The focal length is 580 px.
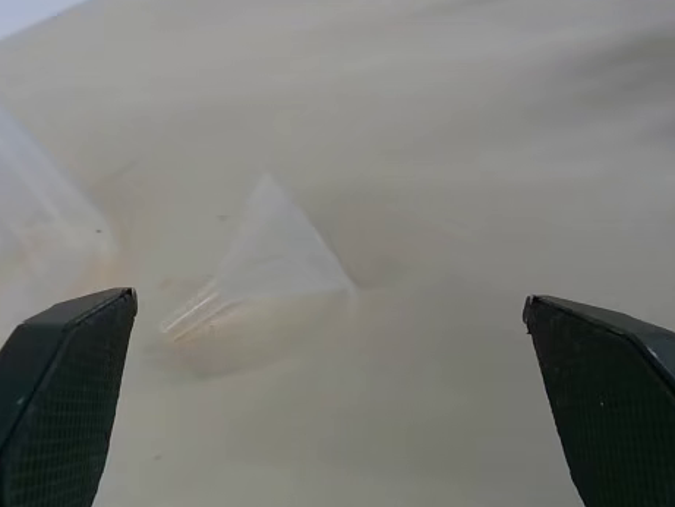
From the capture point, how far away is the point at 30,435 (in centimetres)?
5.8

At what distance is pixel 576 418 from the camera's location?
0.087m

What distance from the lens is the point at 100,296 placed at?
92 mm

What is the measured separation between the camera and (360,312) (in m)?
0.220

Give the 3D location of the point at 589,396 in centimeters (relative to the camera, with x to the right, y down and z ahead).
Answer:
(3.6, 2.1, 8.4)

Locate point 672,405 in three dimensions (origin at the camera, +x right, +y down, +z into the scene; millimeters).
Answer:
(38, 17, 68)

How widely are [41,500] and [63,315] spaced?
2.6 centimetres

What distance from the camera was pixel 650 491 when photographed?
2.77 inches

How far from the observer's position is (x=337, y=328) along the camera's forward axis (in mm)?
215

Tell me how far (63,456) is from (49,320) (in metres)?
0.019

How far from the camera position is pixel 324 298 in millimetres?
229

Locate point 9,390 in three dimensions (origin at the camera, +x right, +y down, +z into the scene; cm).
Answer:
(-3.6, 1.5, 6.0)

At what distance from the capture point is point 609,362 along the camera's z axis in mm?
79

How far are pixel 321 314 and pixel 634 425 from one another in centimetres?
15.5

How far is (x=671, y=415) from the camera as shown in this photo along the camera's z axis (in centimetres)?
6.7
